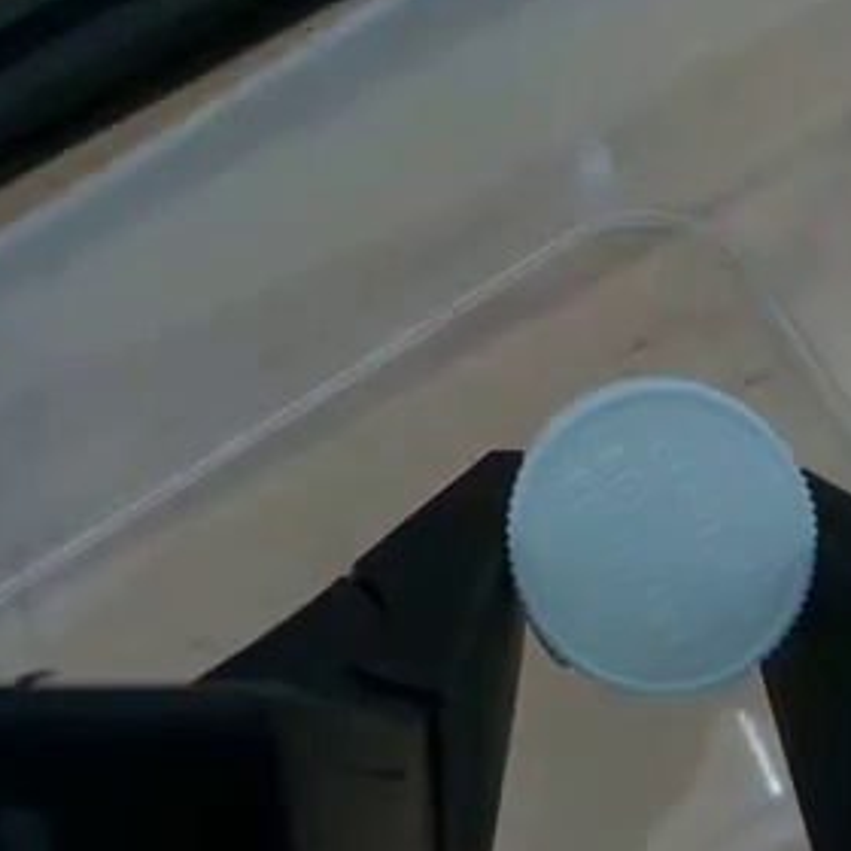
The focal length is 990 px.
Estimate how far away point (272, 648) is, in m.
0.064
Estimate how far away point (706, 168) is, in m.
0.164
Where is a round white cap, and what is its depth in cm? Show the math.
Position in the image: (661, 503)
Edges: (662, 378), (662, 691)
Apparent span = 691 - 378 = 313 px
Actual span: about 2.7 cm
Distance from the camera = focal length * actual span / apparent span = 990 * 2.7 / 313 = 8.5 cm
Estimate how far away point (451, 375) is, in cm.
16.2
